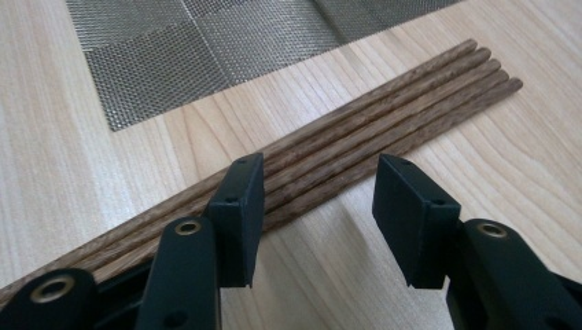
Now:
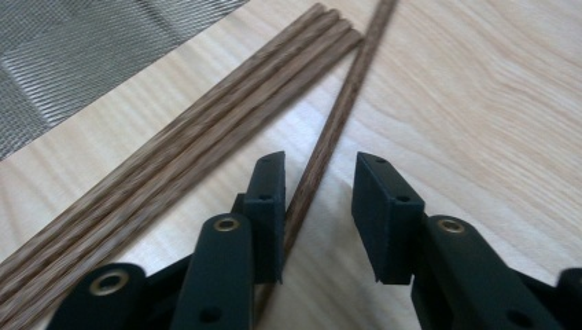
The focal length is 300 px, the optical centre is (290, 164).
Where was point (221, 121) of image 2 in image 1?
[383, 118]
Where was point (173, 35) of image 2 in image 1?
[339, 34]
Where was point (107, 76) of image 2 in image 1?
[280, 55]
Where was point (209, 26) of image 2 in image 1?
[369, 35]
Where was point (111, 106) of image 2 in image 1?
[282, 81]
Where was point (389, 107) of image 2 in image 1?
[523, 144]
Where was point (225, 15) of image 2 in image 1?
[384, 30]
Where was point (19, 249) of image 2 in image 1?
[204, 180]
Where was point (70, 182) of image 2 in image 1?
[244, 136]
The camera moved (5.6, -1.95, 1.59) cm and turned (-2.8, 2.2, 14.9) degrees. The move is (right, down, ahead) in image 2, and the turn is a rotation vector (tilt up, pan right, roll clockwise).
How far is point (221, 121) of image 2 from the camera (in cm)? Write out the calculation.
In image 1: (383, 118)
Lens distortion: small
Corrected for the turn = (383, 118) rotated by (2.8, -2.2, -14.9) degrees = (355, 83)
Disparity in x = 355 - 221 = 134 px
Pixels from centre = 355 - 290 = 65 px
Depth = (focal length · move right - pixels from centre · move ahead) / disparity = (300 · 5.6 - 65 · 1.59) / 134 = (1680 - 103.35) / 134 = 1576.65 / 134 = 11.8 cm
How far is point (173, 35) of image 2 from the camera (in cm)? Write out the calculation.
In image 1: (339, 34)
Lens distortion: small
Corrected for the turn = (339, 34) rotated by (2.8, -2.2, -14.9) degrees = (291, 10)
Disparity in x = 291 - 173 = 118 px
Pixels from centre = 291 - 290 = 1 px
Depth = (focal length · move right - pixels from centre · move ahead) / disparity = (300 · 5.6 - 1 · 1.59) / 118 = (1680 - 1.59) / 118 = 1678.41 / 118 = 14.2 cm
